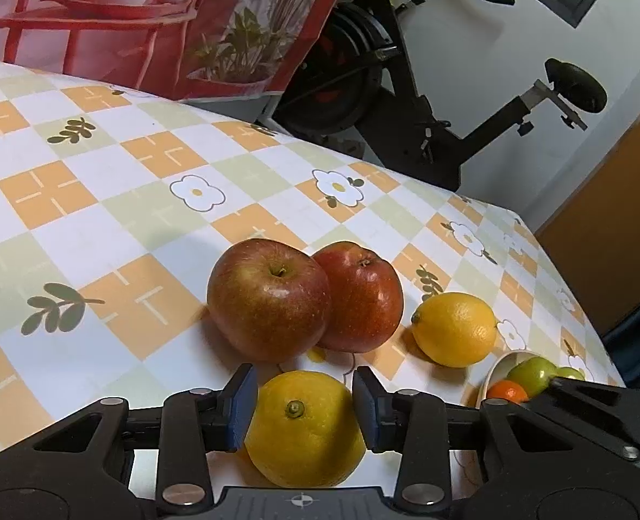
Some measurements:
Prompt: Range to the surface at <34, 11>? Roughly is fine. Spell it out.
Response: forty-five centimetres

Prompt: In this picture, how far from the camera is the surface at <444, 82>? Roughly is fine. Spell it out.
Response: one hundred thirty-five centimetres

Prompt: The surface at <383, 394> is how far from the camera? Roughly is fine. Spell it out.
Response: twelve centimetres

